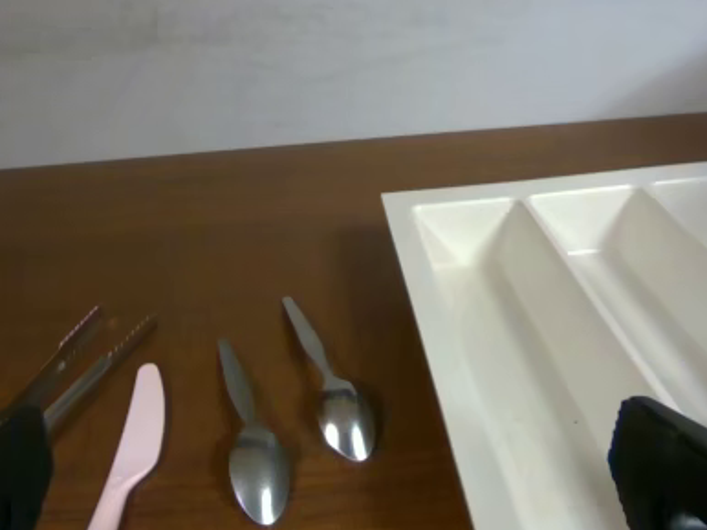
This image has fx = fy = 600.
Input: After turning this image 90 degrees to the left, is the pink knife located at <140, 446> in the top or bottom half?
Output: bottom
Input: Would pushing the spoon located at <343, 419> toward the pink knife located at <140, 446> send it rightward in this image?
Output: no
